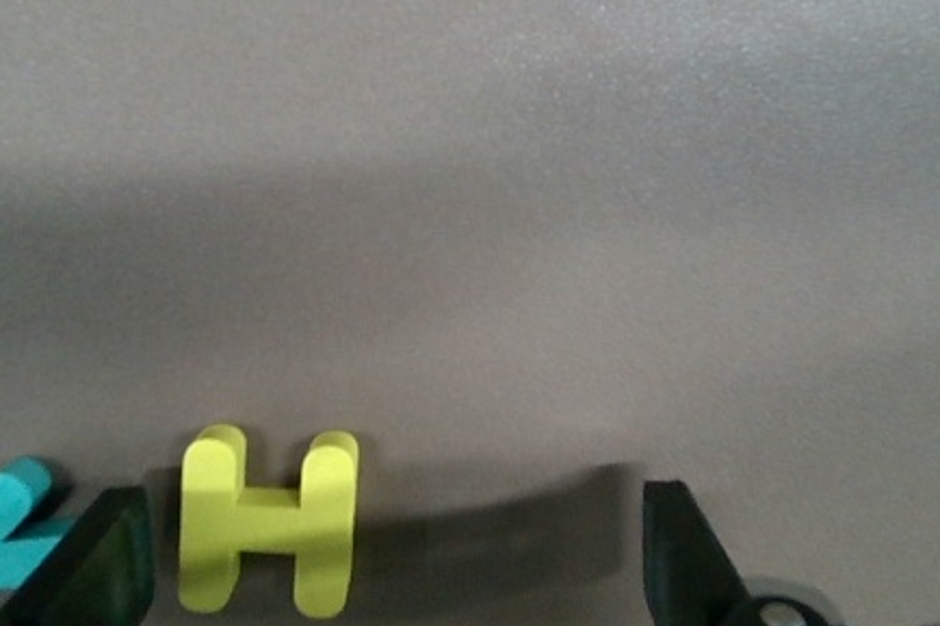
Operator: Tell me which way, left or right, the TCP should go for the yellow letter.
Robot: left
